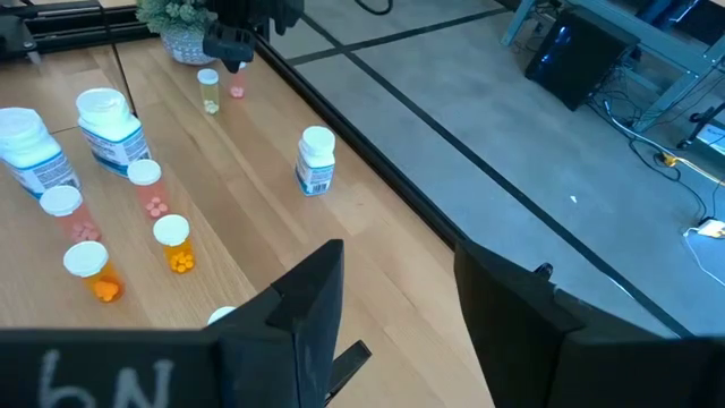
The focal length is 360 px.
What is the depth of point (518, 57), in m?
2.966
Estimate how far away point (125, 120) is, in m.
0.349
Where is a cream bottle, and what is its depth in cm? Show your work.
Pixel: (209, 92)
Edges: (208, 68), (208, 113)
Size in the image = 113 − 68 = 45 px
Physical size ≈ 6.7 cm
Depth = focal length × physical size / size in the image = 360 × 6.7 / 45 = 53.6 cm
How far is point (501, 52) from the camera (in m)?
2.956
